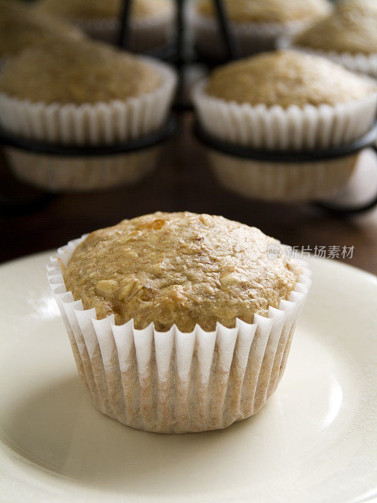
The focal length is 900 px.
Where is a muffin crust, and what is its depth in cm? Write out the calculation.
Position in the image: (179, 272)
Endpoints: (65, 270), (299, 272)
Apparent span = sqrt((299 - 65)^2 + (272 - 270)^2) = 234 px
Physical span ≈ 6.3 cm
Depth = focal length * physical span / apparent span = 900 * 6.3 / 234 = 24.2 cm
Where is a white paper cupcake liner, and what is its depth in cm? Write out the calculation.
Position in the image: (177, 363)
Endpoints: (73, 353), (283, 370)
Apparent span = sqrt((283 - 73)^2 + (370 - 353)^2) = 211 px
Physical span ≈ 5.7 cm
Depth = focal length * physical span / apparent span = 900 * 5.7 / 211 = 24.3 cm
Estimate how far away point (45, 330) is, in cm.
28.2
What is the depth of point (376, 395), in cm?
25.3
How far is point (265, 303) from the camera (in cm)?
24.1
